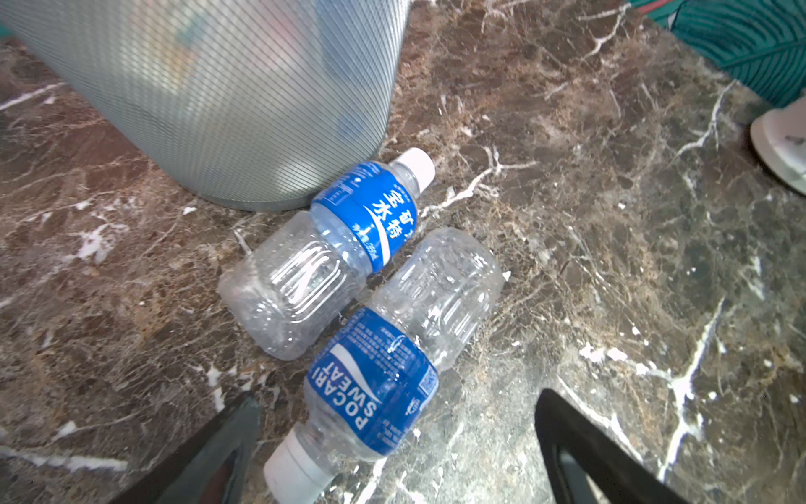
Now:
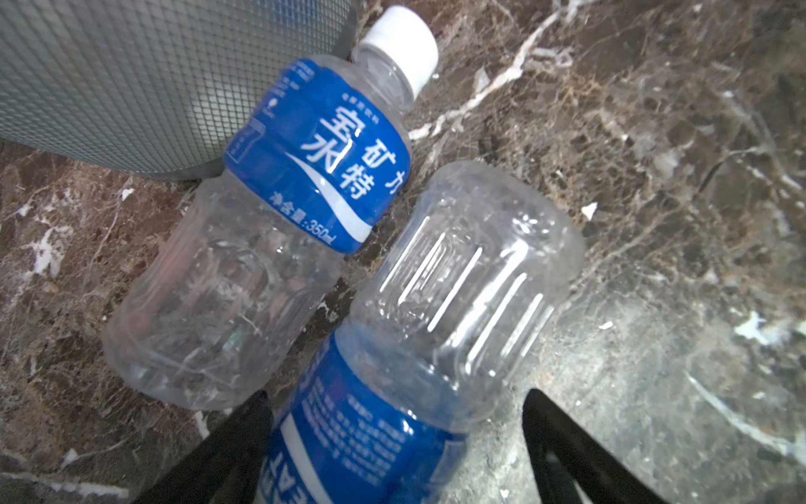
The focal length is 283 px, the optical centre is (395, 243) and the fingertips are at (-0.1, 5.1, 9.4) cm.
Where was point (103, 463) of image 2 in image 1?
[104, 435]
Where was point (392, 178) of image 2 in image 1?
[408, 232]
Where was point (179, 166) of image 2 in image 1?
[253, 199]
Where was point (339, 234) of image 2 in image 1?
[379, 255]
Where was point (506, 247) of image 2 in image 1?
[470, 271]
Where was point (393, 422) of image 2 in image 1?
[405, 343]
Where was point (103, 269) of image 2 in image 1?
[151, 263]
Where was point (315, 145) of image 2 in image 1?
[379, 205]
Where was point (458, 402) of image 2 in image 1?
[435, 343]
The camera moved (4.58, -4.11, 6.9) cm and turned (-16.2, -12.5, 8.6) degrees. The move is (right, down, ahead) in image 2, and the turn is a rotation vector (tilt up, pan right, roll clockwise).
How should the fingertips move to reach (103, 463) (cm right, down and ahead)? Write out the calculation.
Match in image 1: (104, 435)
Lens distortion: small
With the camera's turn undone = (104, 435) rotated by (16.2, 12.5, -8.6) degrees = (253, 342)
Disparity in x = 253 - 103 = 150 px
Pixels from centre = 253 - 395 = -142 px
Depth = (focal length × move right - pixels from centre × move ahead) / disparity = (283 × 4.58 - (-142) × 6.9) / 150 = (1296.14 - (-979.8)) / 150 = 2275.94 / 150 = 15.2 cm
Right of the camera ≈ -15.7 cm
Down from the camera ≈ 11.1 cm
Offset = (right, down, depth) - fingertips = (-15.7, 11.1, 15.2) - (-0.1, 5.1, 9.4) = (-15.6, 6.0, 5.8) cm
Between the fingers? no
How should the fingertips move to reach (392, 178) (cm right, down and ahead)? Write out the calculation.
Match in image 1: (408, 232)
Lens distortion: small
With the camera's turn undone = (408, 232) rotated by (16.2, 12.5, -8.6) degrees = (466, 140)
Disparity in x = 466 - 392 = 74 px
Pixels from centre = 466 - 395 = 71 px
Depth = (focal length × move right - pixels from centre × move ahead) / disparity = (283 × 4.58 - 71 × 6.9) / 74 = (1296.14 - 489.9) / 74 = 806.24 / 74 = 10.9 cm
Right of the camera ≈ -0.1 cm
Down from the camera ≈ -2.3 cm
Offset = (right, down, depth) - fingertips = (-0.1, -2.3, 10.9) - (-0.1, 5.1, 9.4) = (0.0, -7.4, 1.5) cm
Between the fingers? no
